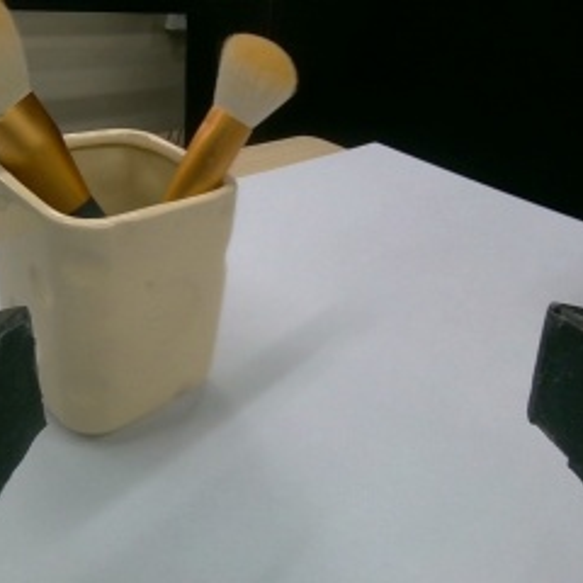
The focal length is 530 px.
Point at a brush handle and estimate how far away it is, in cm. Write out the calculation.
Location: (222, 137)
Endpoints: (187, 150), (225, 173)
Span in the image = sqrt((225 - 187)^2 + (173 - 150)^2) = 44 px
True span: about 1.7 cm
Depth = focal length * true span / span in the image = 530 * 1.7 / 44 = 20.5 cm
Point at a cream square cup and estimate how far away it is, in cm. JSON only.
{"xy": [115, 278], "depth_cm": 18.4}
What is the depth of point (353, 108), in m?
1.20
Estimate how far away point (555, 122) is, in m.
0.86
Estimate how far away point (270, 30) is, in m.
1.34
